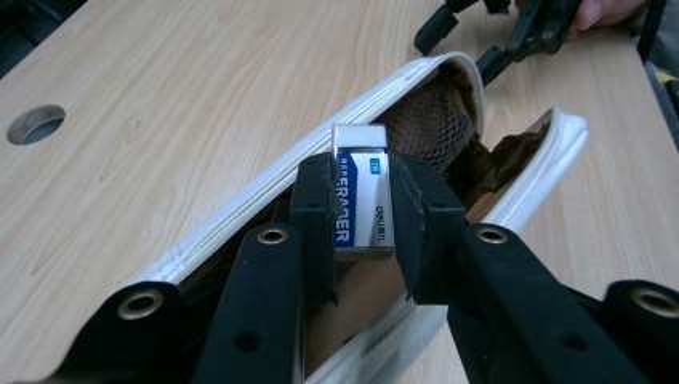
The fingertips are 12 centimetres off the table.
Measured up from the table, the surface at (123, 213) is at 0 centimetres.
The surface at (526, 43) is 5 centimetres above the table.
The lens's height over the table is 21 centimetres.
